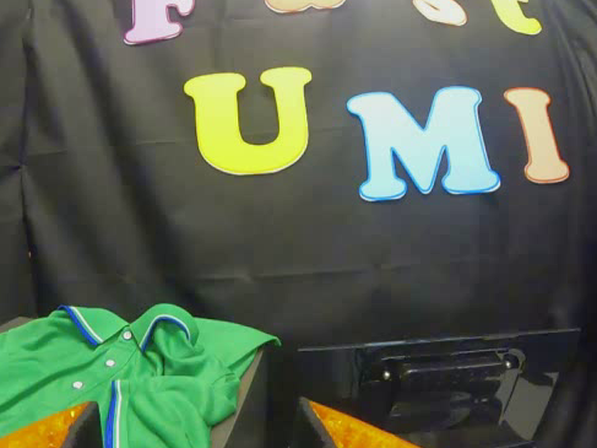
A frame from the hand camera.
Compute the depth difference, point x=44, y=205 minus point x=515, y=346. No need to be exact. 0.47 metres
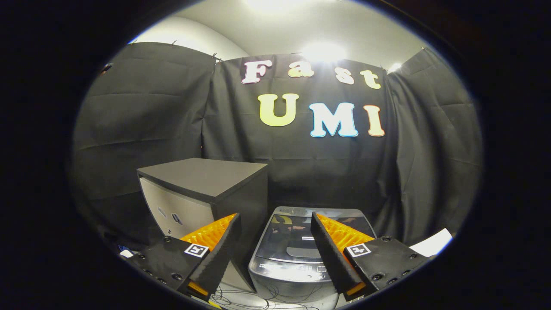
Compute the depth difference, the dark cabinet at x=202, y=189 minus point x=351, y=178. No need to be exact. -0.71 metres
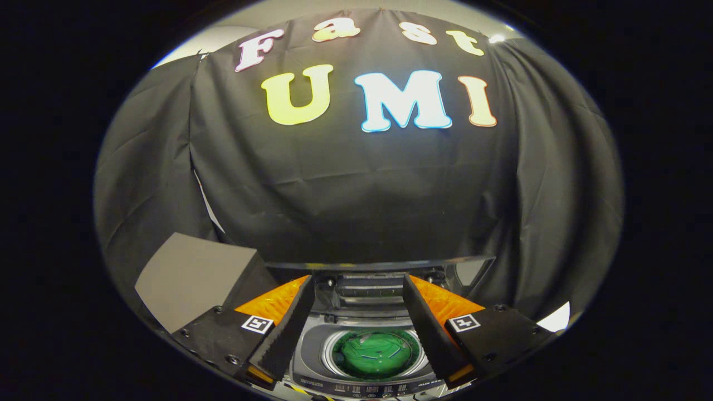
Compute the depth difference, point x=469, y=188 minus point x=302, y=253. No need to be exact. -0.19 metres
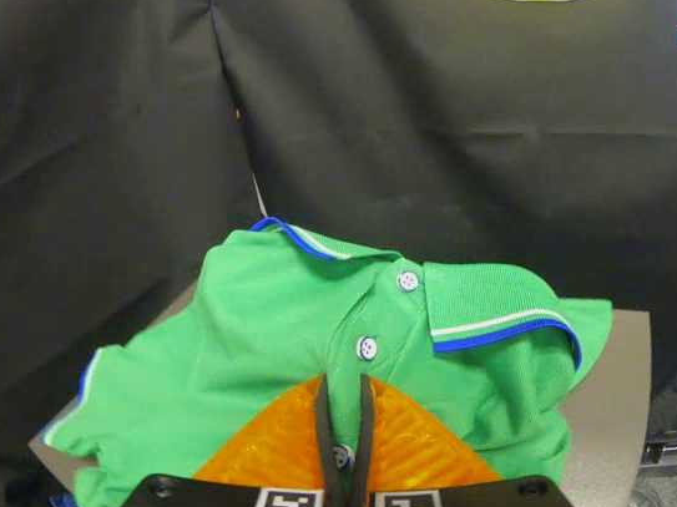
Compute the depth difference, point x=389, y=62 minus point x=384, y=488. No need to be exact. 0.57 metres
